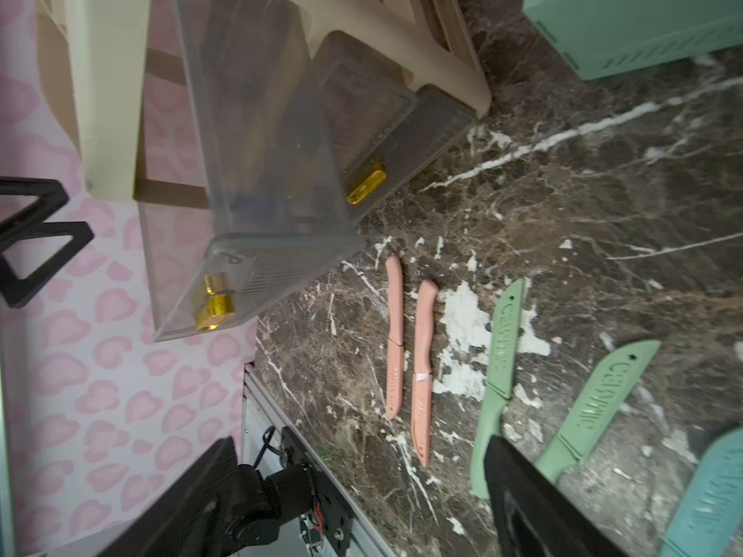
[request] Which direction and how far sideways to align the fingertips with the green knife at pixel (508, 310)?
[A] right 11.5 cm [B] left 11.5 cm
[reply] A
[request] Which direction and how far sideways to align the fingertips with the pink knife at pixel (421, 393)?
[A] left 6.1 cm [B] right 6.1 cm
[reply] B
[request] How far off is the green knife at pixel (508, 310) from whoever took this picture?
[A] 24.2 cm [B] 14.0 cm [C] 8.2 cm
[reply] A
[request] Would moving the gripper 40 cm in its pointing direction leave it still before the pink knife at pixel (421, 393)?
[A] Yes [B] No
[reply] B
